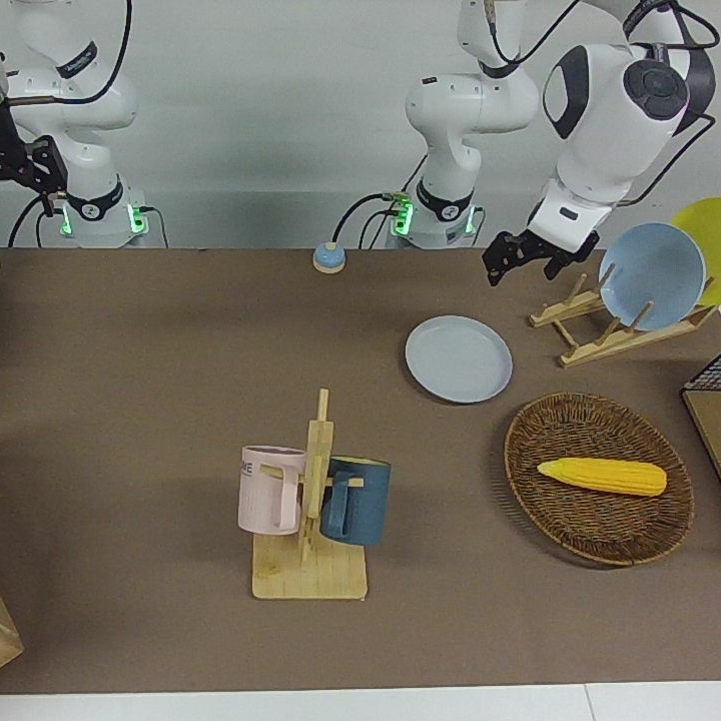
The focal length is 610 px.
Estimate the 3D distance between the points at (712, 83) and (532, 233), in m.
0.24
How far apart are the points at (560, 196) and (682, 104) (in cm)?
14.8
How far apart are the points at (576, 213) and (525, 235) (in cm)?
10.5
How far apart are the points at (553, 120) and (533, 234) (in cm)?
14.8
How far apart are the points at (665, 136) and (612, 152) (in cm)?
5.1
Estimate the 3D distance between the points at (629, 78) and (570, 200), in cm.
14.4
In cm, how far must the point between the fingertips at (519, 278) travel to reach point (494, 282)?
5.2
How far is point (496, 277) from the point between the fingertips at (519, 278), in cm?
5.3
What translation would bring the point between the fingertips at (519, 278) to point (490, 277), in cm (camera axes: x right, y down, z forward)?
-5.3, 0.2, -2.5
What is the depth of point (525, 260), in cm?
85.4
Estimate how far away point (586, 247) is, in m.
0.86
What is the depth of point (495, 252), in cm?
85.0
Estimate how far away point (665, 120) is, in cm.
62.6
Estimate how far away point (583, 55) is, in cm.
69.4
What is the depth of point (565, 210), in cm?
72.9
